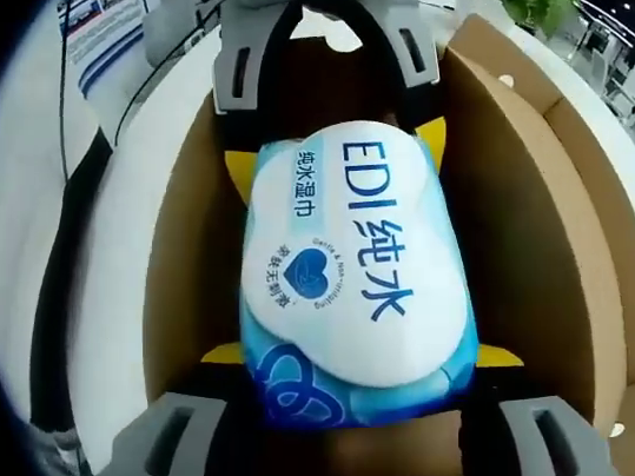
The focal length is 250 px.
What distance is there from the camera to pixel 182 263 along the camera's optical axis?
8.7cm

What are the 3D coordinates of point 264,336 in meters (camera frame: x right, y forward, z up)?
(-0.017, 0.073, -0.031)

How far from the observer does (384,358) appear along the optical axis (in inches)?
2.45

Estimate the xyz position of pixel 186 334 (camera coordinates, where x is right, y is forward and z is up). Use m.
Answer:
(-0.052, 0.082, -0.037)

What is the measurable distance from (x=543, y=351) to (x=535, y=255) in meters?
0.045

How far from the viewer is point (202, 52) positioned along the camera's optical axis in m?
0.361

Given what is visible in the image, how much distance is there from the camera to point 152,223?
19.2 cm

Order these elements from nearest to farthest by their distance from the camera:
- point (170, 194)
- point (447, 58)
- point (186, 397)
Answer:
point (186, 397), point (170, 194), point (447, 58)

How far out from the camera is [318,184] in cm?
9.2

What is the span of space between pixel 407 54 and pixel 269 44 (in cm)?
6.8

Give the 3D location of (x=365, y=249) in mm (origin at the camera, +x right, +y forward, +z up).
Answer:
(15, 77, -4)

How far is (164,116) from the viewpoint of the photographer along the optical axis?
0.871ft

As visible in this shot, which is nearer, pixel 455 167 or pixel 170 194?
pixel 170 194

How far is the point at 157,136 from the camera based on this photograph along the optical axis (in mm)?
247

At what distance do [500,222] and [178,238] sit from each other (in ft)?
0.487

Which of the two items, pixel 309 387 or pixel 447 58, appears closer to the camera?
pixel 309 387

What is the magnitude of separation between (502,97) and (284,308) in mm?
167

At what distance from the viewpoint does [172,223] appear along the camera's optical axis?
3.29 inches

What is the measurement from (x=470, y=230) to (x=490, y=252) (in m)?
0.023

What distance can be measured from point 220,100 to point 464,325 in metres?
0.141

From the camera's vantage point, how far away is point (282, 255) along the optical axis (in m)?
0.082

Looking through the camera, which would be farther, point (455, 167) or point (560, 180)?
point (455, 167)

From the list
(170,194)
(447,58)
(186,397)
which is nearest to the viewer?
(186,397)
